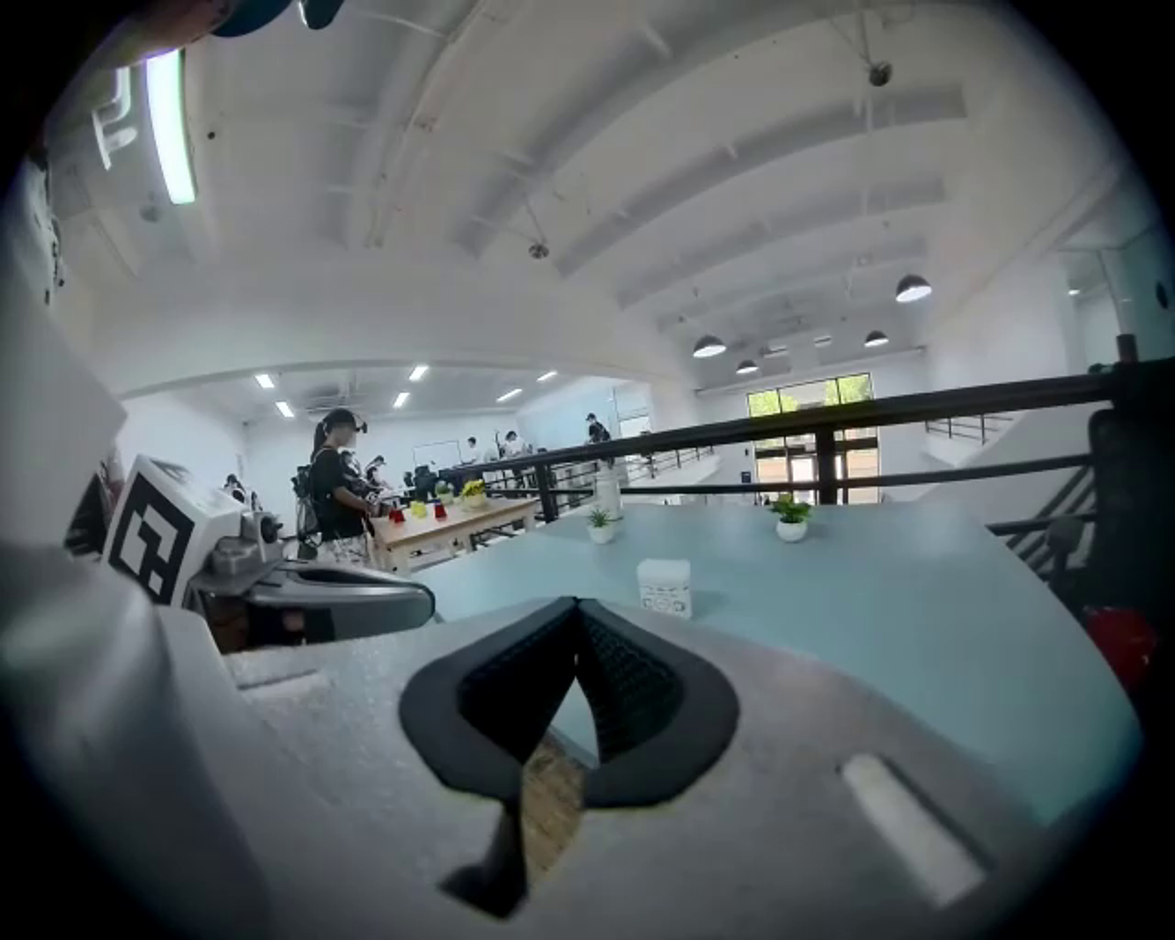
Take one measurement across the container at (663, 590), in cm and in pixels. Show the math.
Physical size ≈ 7.1 cm
Edges: (639, 589), (691, 589)
Size in pixels = 691 − 639 = 52 px
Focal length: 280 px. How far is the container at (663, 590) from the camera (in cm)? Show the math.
Depth = focal length × physical size ÷ size in pixels = 280 × 7.1 ÷ 52 = 38.2 cm
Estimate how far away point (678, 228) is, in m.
3.092
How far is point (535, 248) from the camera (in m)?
2.292
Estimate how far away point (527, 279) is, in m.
3.605
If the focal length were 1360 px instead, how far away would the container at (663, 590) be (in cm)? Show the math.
Depth = focal length × physical size ÷ size in pixels = 1360 × 7.1 ÷ 52 = 185.7 cm
